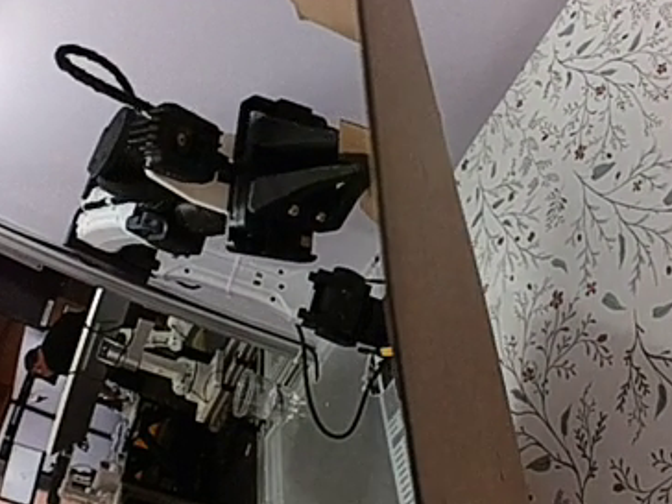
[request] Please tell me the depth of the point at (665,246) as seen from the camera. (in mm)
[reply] 465 mm
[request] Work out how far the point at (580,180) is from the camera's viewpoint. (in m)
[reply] 0.604 m
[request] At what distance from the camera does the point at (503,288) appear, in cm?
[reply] 66.7 cm
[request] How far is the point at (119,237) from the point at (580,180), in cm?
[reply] 47.3 cm
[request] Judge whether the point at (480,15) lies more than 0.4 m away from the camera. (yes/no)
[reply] yes
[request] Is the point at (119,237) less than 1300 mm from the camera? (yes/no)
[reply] yes
